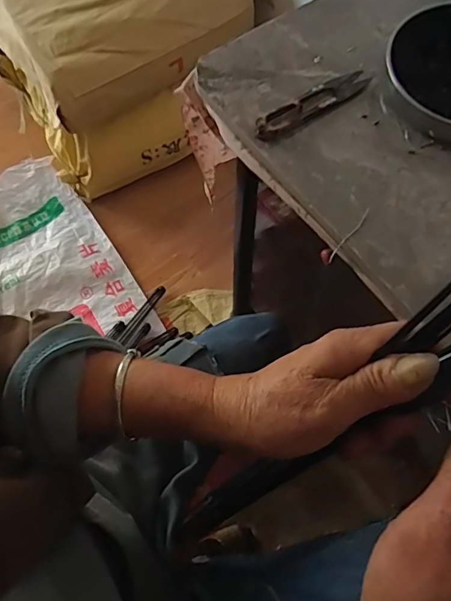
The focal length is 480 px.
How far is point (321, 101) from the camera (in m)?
0.407
